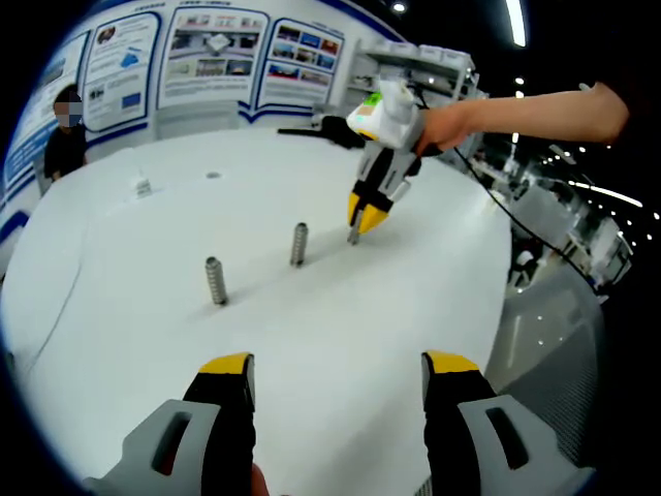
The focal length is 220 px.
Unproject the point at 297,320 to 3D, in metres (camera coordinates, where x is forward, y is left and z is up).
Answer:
(0.209, 0.036, -0.067)

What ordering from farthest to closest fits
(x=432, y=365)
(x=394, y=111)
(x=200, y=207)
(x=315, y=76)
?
(x=315, y=76) > (x=200, y=207) > (x=394, y=111) > (x=432, y=365)

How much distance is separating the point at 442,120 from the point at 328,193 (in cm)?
28.2

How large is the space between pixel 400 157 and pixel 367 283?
0.535 feet

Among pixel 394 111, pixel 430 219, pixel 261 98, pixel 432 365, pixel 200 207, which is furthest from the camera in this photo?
pixel 261 98

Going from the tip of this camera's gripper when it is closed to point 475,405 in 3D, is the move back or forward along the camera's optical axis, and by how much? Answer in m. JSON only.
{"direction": "back", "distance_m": 0.064}

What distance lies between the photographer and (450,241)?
1.390 ft

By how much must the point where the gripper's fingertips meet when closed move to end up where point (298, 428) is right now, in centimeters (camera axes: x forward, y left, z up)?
(1.3, 3.1, -7.7)

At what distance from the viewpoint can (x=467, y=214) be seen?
610mm

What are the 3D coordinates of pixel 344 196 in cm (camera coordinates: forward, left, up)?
(45.6, -2.1, 12.0)

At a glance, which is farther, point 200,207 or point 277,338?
point 200,207

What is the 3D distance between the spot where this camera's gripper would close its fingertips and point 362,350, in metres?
0.093

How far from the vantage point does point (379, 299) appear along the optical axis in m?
0.256

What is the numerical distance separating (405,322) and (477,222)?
1.750 ft

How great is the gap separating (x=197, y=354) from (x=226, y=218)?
0.712 feet

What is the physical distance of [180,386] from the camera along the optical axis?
0.123 metres

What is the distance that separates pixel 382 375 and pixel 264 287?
0.500 ft

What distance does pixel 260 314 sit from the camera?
0.203m

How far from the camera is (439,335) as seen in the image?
0.748 ft

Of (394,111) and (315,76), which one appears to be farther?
(315,76)

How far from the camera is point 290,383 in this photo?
0.158 metres

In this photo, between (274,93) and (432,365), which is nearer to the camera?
(432,365)

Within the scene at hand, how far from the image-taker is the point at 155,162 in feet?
1.421

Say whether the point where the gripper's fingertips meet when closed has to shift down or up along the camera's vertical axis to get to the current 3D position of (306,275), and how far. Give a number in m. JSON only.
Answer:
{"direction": "up", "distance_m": 0.032}

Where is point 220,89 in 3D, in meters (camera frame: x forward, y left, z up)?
(1.380, 1.038, 1.495)

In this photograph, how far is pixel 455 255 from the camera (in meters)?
0.380

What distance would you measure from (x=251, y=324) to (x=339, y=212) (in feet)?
0.874
